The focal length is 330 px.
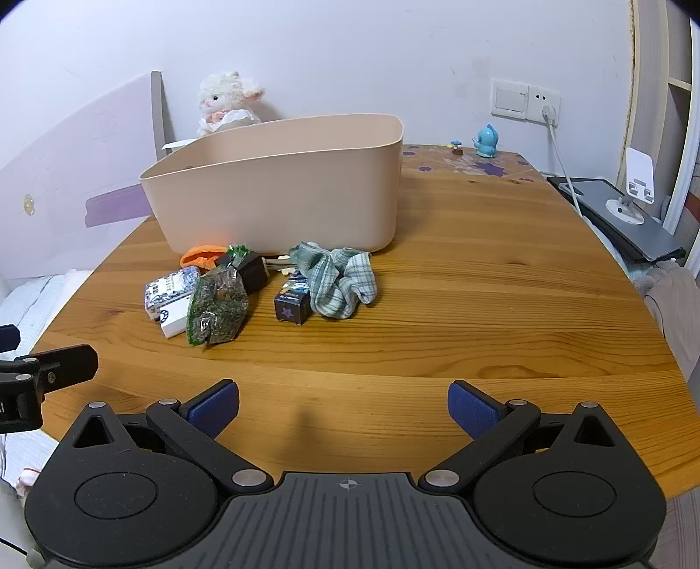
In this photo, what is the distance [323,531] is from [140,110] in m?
0.899

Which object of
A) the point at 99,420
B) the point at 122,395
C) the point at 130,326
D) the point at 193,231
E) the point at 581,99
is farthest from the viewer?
the point at 581,99

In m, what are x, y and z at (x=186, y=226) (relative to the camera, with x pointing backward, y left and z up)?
(-0.324, 0.181, 0.090)

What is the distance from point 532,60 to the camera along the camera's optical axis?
1.540 feet

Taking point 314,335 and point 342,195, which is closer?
point 314,335

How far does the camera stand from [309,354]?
244 mm

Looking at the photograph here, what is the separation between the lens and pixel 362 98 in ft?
1.980

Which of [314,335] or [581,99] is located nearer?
[314,335]

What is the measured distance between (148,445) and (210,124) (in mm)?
679

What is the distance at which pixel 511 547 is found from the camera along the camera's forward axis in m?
0.037

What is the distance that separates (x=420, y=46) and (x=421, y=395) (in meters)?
0.673

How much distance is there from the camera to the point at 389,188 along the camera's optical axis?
0.946 feet

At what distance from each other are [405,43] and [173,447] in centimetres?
74.2

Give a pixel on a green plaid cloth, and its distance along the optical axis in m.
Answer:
(341,280), 0.259 m

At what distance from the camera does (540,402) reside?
19.3cm

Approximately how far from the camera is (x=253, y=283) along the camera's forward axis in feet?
0.979

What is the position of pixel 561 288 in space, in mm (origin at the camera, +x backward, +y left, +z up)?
(-277, -212, 19)

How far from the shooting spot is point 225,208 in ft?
0.987
